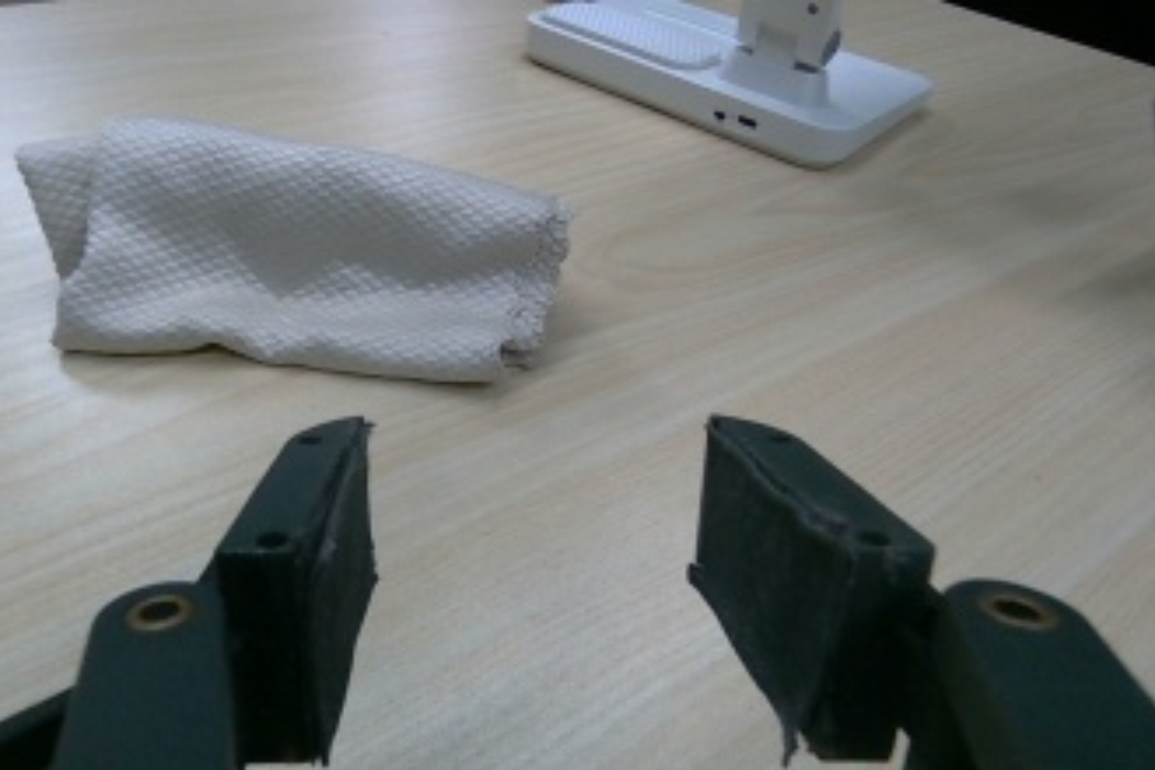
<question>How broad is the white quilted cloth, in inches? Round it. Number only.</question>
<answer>2</answer>
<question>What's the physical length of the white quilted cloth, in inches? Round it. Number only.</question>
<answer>5</answer>
